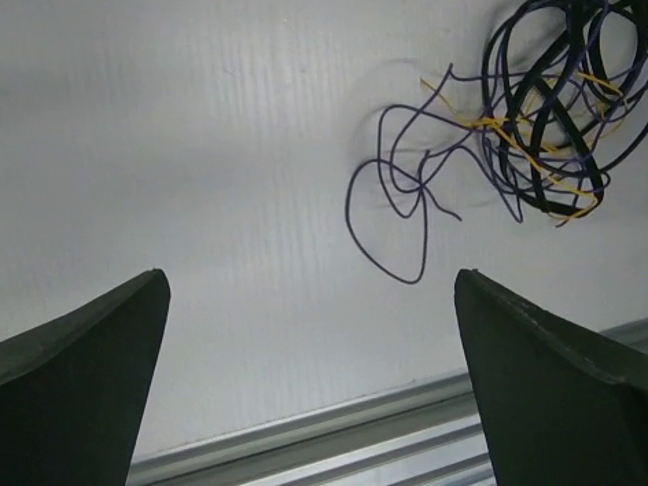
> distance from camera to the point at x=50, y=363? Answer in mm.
Estimated at 84 mm.
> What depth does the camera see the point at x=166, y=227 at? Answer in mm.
Maybe 277 mm.
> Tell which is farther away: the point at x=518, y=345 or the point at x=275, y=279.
The point at x=275, y=279 is more distant.
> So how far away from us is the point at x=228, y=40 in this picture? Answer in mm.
Around 258 mm.
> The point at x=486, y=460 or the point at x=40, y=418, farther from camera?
The point at x=486, y=460 is deeper.
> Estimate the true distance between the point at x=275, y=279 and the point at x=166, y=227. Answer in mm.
Somewhere around 69 mm.
